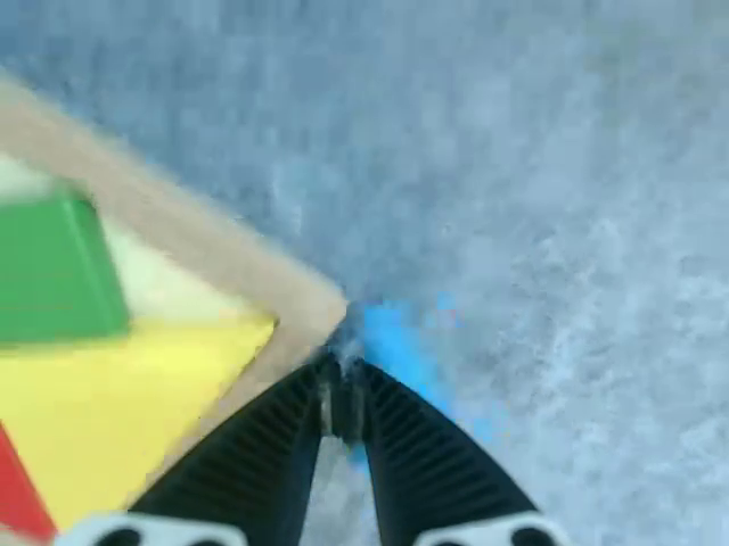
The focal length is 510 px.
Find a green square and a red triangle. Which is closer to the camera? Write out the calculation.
Green square: pixel (62, 295), depth ≈ 10.8 cm
Red triangle: pixel (24, 514), depth ≈ 13.3 cm
Comparison: 10.8 < 13.3
Closer to the camera: green square
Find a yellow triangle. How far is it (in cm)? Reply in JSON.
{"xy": [95, 412], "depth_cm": 11.9}
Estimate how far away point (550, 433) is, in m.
0.131
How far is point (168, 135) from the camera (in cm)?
10.6
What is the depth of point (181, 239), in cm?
10.5
